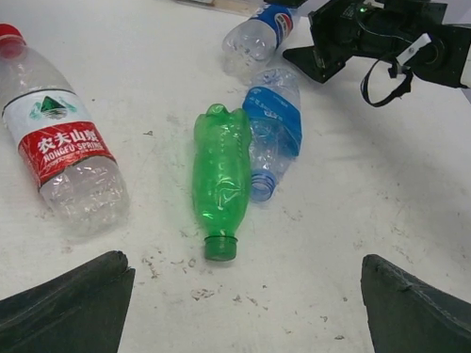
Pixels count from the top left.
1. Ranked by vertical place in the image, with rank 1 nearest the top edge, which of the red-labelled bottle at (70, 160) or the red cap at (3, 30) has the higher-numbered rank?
the red-labelled bottle
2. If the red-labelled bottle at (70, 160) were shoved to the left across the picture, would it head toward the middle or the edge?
the edge
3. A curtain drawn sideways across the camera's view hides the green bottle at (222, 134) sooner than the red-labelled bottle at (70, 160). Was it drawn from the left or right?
right
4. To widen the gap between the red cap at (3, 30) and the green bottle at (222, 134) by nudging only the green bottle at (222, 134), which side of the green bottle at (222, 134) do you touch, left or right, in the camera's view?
left
